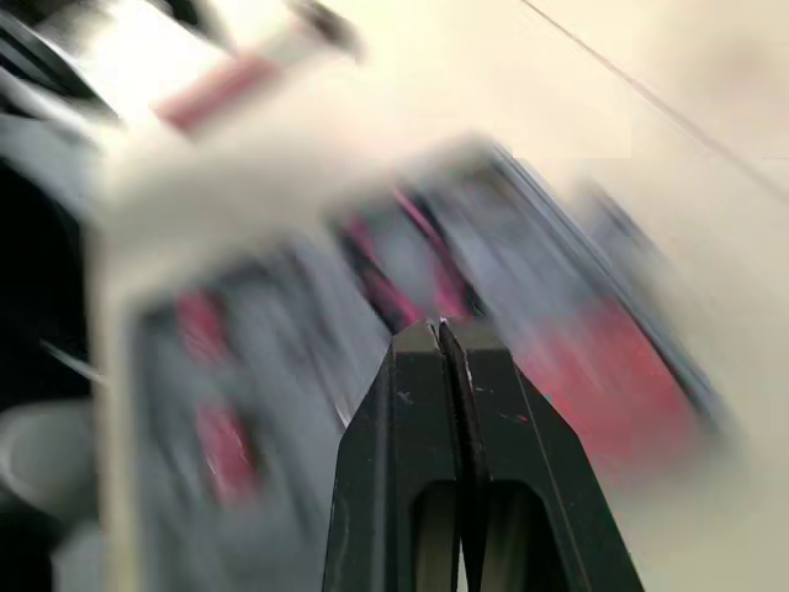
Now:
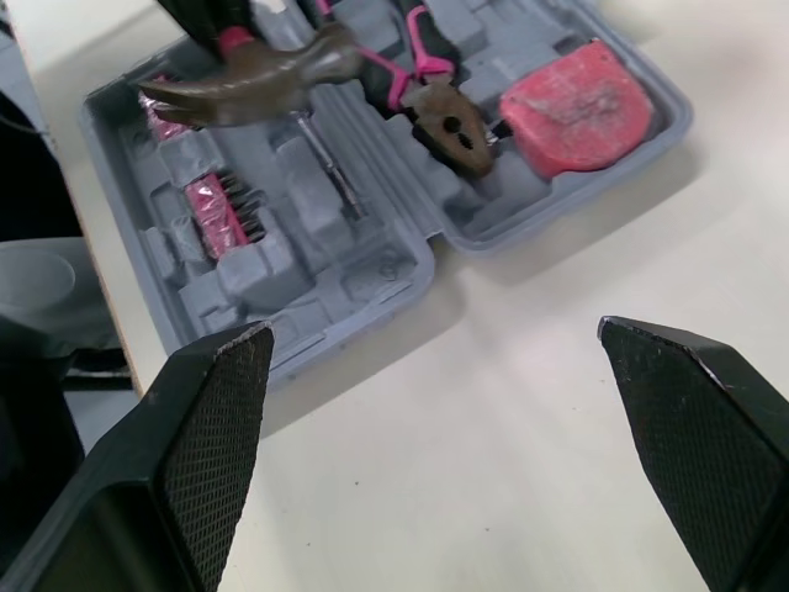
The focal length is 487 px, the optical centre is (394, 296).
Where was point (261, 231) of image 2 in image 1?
[267, 473]
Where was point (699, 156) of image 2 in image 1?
[738, 448]
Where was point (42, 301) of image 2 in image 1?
[56, 476]
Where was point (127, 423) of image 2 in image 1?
on the gripper
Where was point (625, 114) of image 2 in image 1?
[652, 400]
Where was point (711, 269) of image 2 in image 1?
out of view
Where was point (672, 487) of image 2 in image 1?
on the gripper
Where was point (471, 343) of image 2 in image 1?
out of view
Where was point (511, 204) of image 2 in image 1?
hidden
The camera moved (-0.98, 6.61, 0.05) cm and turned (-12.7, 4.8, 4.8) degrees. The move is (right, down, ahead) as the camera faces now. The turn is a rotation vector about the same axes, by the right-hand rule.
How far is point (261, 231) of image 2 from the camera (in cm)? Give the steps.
Same point in image 1: (267, 473)
Lens distortion: small
Without the rotation = (267, 473) rotated by (12.7, -4.8, -4.8) degrees = (241, 372)
Shift in y = 372 - 231 = 141 px
Pixels from centre = 372 - 296 = 76 px
Depth = (focal length × move down - pixels from centre × move ahead) / shift = (487 × 6.61 - 76 × 0.05) / 141 = (3219.07 - 3.8) / 141 = 3215.27 / 141 = 22.8 cm
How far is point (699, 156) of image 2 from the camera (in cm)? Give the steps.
Same point in image 1: (738, 448)
Lens distortion: small
Without the rotation = (738, 448) rotated by (12.7, -4.8, -4.8) degrees = (676, 306)
Shift in y = 306 - 156 = 150 px
Pixels from centre = 306 - 296 = 10 px
Depth = (focal length × move down - pixels from centre × move ahead) / shift = (487 × 6.61 - 10 × 0.05) / 150 = (3219.07 - 0.5) / 150 = 3218.57 / 150 = 21.5 cm
